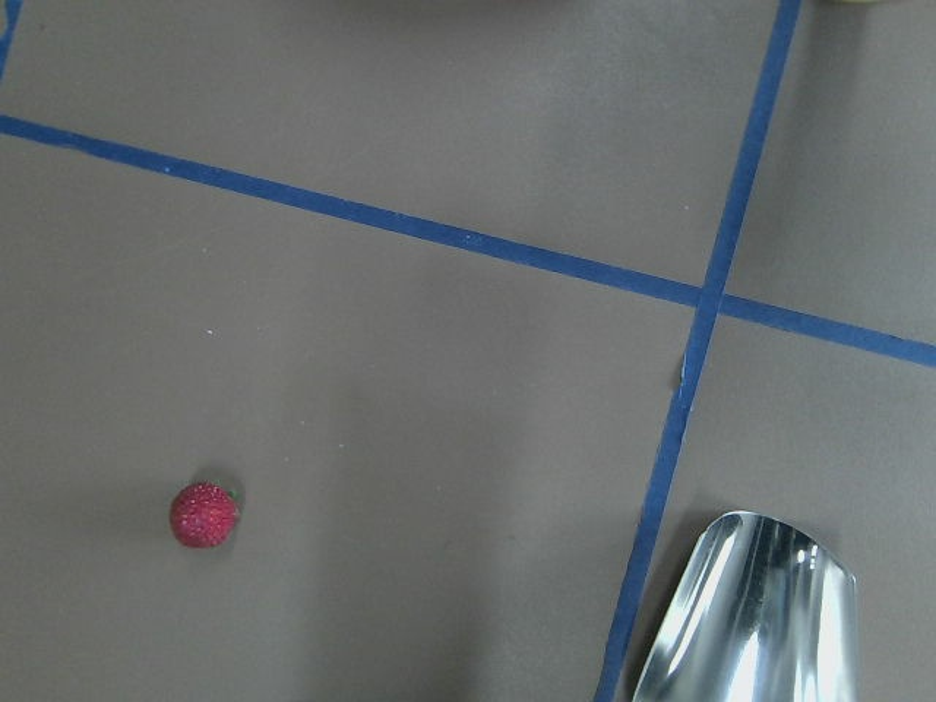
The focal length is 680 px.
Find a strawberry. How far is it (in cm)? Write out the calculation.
Position in the image: (202, 512)
Edge pixels: (176, 499), (228, 533)
Size in the image = √((228 − 176)² + (533 − 499)²) = 62 px
Real size ≈ 3.0 cm
Distance from the camera = focal length × real size / size in the image = 680 × 3.0 / 62 = 32.9 cm
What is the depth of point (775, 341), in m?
0.327
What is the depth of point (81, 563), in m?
0.355
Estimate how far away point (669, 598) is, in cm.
32.8
